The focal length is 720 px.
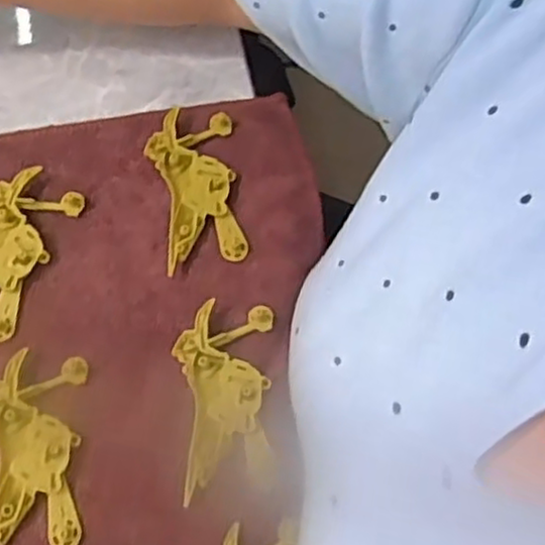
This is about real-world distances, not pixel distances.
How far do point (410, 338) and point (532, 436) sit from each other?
0.070 m

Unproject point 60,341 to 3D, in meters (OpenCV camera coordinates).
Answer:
(-0.119, 0.039, 0.398)

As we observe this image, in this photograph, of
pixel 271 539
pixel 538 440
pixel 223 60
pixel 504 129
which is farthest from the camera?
pixel 223 60

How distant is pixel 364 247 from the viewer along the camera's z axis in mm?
342

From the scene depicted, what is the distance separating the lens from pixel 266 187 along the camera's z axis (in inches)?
17.42

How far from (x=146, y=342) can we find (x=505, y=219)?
21.2cm

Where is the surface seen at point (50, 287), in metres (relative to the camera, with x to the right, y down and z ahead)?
(-0.128, 0.008, 0.408)

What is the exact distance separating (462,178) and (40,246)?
24.5cm

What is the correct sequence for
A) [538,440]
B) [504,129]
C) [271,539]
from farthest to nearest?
1. [271,539]
2. [504,129]
3. [538,440]

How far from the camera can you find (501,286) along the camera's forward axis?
26.5 centimetres

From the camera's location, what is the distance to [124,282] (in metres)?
0.416

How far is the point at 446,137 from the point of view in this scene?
30.2 cm

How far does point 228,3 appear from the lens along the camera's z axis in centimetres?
41.9

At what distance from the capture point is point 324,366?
1.112 ft

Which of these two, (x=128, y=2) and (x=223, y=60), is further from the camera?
(x=223, y=60)

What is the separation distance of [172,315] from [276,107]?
0.157 metres

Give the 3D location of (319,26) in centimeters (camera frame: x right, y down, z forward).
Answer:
(2.4, -12.9, 37.5)

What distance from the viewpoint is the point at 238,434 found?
0.378 metres

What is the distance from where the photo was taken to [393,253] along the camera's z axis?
1.048ft

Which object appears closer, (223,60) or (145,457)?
(145,457)

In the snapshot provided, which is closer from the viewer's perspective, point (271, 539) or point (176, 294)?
point (271, 539)

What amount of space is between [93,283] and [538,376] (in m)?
0.258

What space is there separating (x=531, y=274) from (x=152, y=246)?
0.774ft
